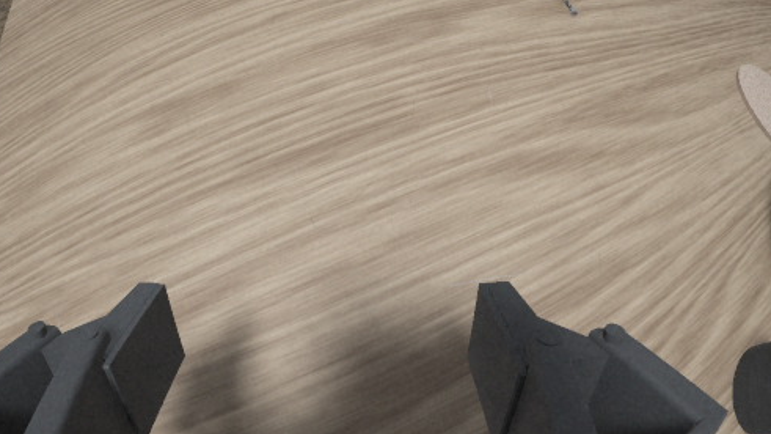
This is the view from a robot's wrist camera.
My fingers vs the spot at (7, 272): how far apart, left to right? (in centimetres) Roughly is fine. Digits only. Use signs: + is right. -18
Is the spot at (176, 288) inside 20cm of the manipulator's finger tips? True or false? true
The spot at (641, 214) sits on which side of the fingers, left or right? right
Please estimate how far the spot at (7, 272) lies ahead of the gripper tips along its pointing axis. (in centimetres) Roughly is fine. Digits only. 6
